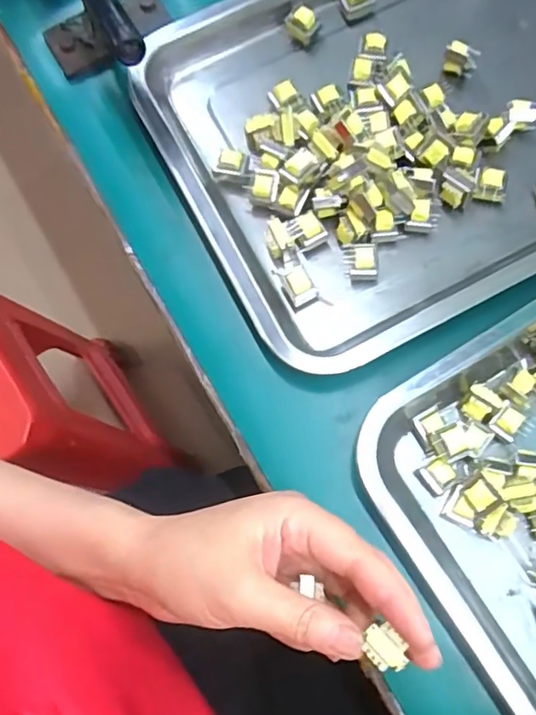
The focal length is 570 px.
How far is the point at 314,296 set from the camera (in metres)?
0.35

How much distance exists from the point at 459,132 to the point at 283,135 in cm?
10.7

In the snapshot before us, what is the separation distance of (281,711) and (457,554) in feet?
0.60

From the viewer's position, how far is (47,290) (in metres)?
2.02

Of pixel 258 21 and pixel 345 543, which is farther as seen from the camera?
pixel 258 21

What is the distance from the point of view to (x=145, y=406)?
1.11m

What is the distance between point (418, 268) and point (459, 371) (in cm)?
7.3

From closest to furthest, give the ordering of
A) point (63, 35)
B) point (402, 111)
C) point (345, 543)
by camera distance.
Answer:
point (345, 543) < point (402, 111) < point (63, 35)

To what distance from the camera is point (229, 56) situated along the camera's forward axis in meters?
0.41

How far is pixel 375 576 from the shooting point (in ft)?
0.74

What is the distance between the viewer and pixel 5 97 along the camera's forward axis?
63.67 inches

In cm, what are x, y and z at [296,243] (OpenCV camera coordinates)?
(2.0, -6.5, 35.5)

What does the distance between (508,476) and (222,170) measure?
0.824 ft

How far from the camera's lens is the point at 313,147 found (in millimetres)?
364

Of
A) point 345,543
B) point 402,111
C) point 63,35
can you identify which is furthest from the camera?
point 63,35

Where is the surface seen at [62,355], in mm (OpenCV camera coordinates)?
(-374, 9, 1116)

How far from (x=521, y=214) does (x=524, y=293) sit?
6.2cm

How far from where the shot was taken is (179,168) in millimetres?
368

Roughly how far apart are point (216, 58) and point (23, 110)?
1377mm

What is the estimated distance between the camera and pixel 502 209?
14.03 inches

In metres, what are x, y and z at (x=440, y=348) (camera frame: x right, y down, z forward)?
(0.102, -0.003, 0.323)

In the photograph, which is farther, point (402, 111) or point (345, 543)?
point (402, 111)
